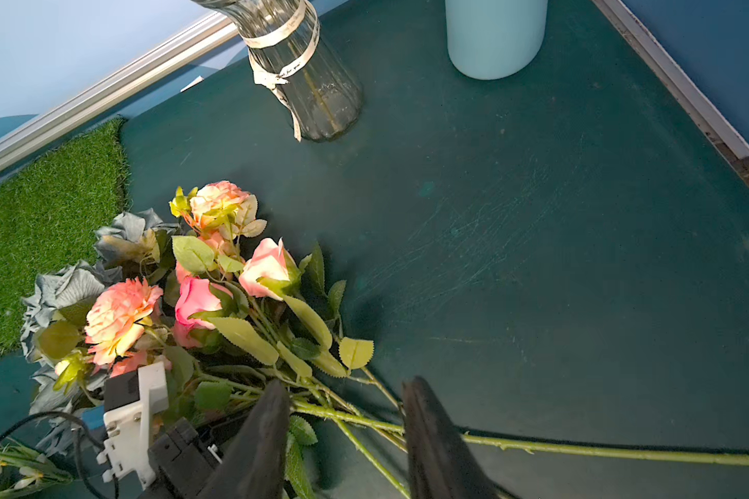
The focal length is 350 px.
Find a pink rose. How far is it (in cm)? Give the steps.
Pixel: (272, 265)
Endpoints: (251, 258), (291, 282)
Size in the image = √((291 − 251)² + (282 − 258)²) = 47 px
Physical size ≈ 5.0 cm
Distance from the camera = focal length × physical size / size in the image = 350 × 5.0 / 47 = 37.2 cm
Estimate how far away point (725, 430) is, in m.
0.240
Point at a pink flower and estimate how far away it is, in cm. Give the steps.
Pixel: (128, 301)
Endpoints: (92, 308), (142, 333)
Size in the image = √((142 − 92)² + (333 − 308)²) = 56 px
Physical size ≈ 5.2 cm
Distance from the camera = focal length × physical size / size in the image = 350 × 5.2 / 56 = 32.5 cm
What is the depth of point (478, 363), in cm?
30.7
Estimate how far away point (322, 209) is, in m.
0.420
